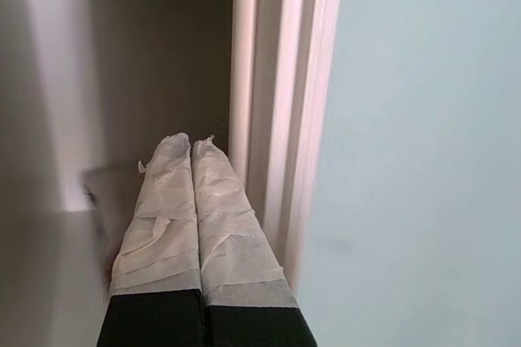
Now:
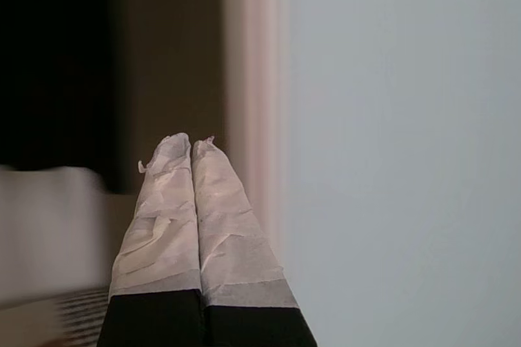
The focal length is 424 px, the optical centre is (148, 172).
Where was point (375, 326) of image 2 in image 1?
out of view
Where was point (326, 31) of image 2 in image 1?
out of view
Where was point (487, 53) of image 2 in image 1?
out of view
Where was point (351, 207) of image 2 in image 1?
out of view
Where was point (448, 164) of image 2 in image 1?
out of view
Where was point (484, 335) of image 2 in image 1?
out of view
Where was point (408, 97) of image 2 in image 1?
out of view
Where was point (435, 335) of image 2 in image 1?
out of view
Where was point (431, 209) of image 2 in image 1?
out of view
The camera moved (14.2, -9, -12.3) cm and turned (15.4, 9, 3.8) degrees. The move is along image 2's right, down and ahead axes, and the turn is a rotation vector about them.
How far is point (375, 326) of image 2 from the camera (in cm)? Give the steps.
Match in image 1: out of view, so can't triangulate
Depth ≈ 37.3 cm
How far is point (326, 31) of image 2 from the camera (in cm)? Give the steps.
Match in image 1: out of view, so can't triangulate
Depth ≈ 29.9 cm
